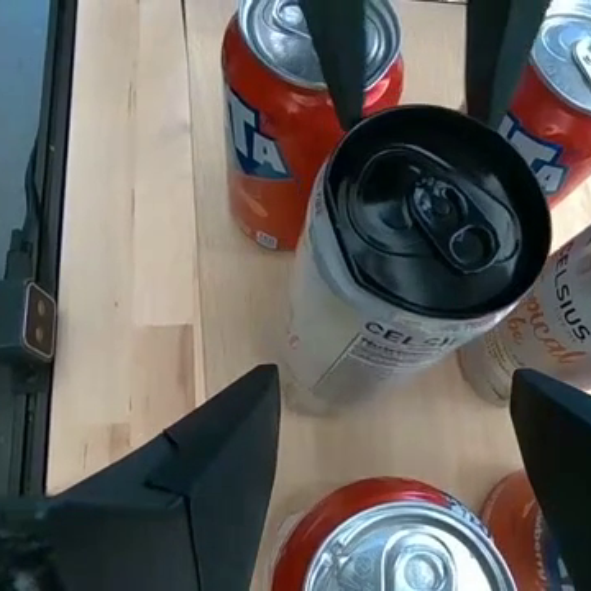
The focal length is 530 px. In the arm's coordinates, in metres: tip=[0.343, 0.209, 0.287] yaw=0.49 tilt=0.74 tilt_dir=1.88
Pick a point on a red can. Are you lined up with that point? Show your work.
Red can: at (580, 82)
Where the gripper would land if lowered vertically: (328, 450)
Error right in the image ≈ 0.077 m
Error up in the image ≈ 0.121 m
Image right, in the arm's axes = (cos(yaw), sin(yaw)) = (cos(0.49), sin(0.49)) = (0.882, 0.471)
Image up, in the arm's axes = (-sin(yaw), cos(yaw)) = (-0.471, 0.882)
Move = error right × image right + error up × image up = 0.077 × (0.882, 0.471) + 0.121 × (-0.471, 0.882) = (0.011, 0.143) m
Target = tip + move = (0.343, 0.209) + (0.011, 0.143) = (0.354, 0.352) m
Distance to move = √(0.011² + 0.143²) = 0.143 m
Lined up (within 0.02 m)? 0.143 ≥ 0.02, so no
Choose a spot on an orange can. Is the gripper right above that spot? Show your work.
Orange can: at (301, 97)
Where the gripper would land if lowered vertically: (328, 450)
Error right in the image ≈ -0.025 m
Error up in the image ≈ 0.098 m
Image right, in the arm's axes = (cos(yaw), sin(yaw)) = (cos(0.49), sin(0.49)) = (0.882, 0.471)
Image up, in the arm's axes = (-sin(yaw), cos(yaw)) = (-0.471, 0.882)
Move = error right × image right + error up × image up = -0.025 × (0.882, 0.471) + 0.098 × (-0.471, 0.882) = (-0.068, 0.075) m
Target = tip + move = (0.343, 0.209) + (-0.068, 0.075) = (0.275, 0.284) m
Distance to move = √((-0.068)² + 0.075²) = 0.101 m
Lined up (within 0.02 m)? 0.101 ≥ 0.02, so no
